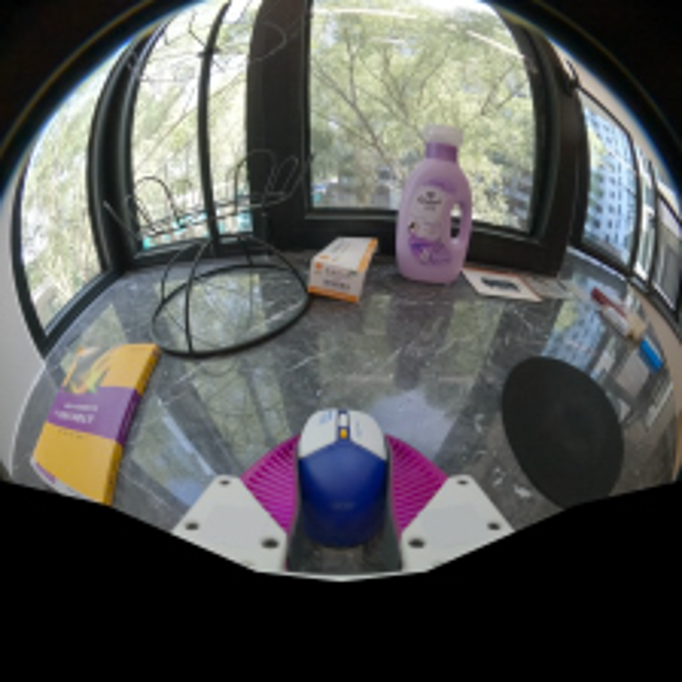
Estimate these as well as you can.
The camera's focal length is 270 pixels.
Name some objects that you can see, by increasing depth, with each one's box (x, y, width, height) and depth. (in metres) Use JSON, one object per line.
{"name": "white and orange box", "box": [308, 237, 70, 64], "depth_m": 0.349}
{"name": "purple detergent bottle", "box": [396, 125, 76, 158], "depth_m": 0.393}
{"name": "white card", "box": [463, 268, 79, 33], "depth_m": 0.439}
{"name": "black wire rack", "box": [104, 149, 207, 210], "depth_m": 0.483}

